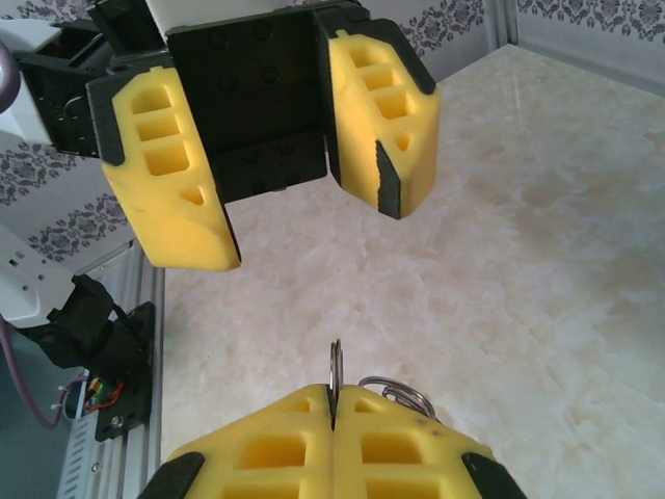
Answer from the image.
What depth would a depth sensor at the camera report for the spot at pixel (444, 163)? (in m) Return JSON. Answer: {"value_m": 0.569}
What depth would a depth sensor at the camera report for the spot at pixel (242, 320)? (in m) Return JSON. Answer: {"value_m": 0.521}
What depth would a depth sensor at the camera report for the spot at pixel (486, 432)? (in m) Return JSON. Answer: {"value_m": 0.325}
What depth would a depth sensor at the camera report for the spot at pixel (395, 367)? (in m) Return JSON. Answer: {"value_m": 0.395}
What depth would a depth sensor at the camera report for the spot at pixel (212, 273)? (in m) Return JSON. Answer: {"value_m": 0.613}
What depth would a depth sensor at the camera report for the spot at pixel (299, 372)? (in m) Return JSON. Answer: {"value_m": 0.435}
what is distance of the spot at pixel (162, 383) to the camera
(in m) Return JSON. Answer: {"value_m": 0.504}
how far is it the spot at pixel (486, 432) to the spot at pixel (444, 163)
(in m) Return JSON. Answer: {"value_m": 0.365}
